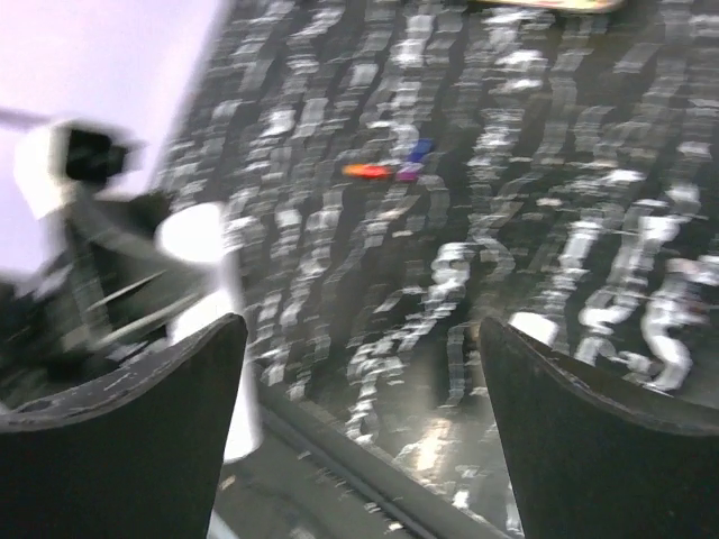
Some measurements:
Distance of the surface at column 284, row 402 from the lens? Reply in plain English.
It's roughly 462 millimetres from the lens.

With the surface at column 438, row 457 as zero, what's the depth of the blurred red-orange battery located at column 365, row 171? Reply in plain English.
Roughly 100 millimetres.

Is the surface at column 29, row 248 further back in the scene than the surface at column 544, row 395? Write 1 for yes and 0 for no.
1

Estimate the distance from the camera to the surface at column 374, row 244. Reply in plain English.
Somewhere near 440 millimetres.

